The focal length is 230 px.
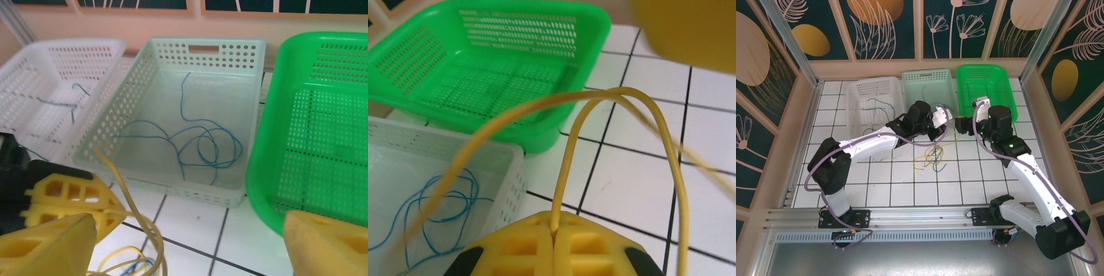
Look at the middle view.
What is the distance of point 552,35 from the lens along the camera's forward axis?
401 millimetres

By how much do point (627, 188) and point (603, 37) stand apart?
19.9cm

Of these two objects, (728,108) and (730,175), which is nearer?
(730,175)

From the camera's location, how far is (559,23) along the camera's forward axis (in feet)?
1.250

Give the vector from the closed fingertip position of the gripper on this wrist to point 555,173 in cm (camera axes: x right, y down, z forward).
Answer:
(0.5, 1.1, 21.2)

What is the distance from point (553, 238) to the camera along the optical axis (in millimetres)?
71

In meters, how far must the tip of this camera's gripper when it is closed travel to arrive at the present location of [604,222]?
0.188

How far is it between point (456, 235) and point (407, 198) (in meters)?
0.102

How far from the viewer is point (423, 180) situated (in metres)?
0.330

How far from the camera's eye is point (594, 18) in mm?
338

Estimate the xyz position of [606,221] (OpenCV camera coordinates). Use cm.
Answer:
(6.4, 9.5, 26.1)

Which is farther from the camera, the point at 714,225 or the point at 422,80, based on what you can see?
the point at 422,80

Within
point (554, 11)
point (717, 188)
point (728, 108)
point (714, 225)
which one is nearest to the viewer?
point (714, 225)

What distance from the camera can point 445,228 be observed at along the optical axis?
0.285m

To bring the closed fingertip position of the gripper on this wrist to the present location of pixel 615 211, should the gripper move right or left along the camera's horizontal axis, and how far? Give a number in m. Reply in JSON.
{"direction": "right", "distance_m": 0.073}

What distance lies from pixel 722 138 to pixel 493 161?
29.7 cm

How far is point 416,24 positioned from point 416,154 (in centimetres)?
25.2

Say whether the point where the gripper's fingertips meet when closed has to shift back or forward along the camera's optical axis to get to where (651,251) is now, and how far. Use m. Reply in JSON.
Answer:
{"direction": "forward", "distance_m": 0.143}

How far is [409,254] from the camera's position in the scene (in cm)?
27.4

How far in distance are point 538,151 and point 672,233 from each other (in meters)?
0.187

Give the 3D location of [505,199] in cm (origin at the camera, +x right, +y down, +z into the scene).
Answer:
(-4.3, 5.6, 21.3)

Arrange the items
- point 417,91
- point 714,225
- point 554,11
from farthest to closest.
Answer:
point 417,91, point 554,11, point 714,225

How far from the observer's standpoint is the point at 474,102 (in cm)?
40.8

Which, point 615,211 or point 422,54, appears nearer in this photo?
point 615,211

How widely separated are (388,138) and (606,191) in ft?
1.068

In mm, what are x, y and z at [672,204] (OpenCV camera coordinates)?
(139, 75, 259)

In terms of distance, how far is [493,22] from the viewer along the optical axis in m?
0.431
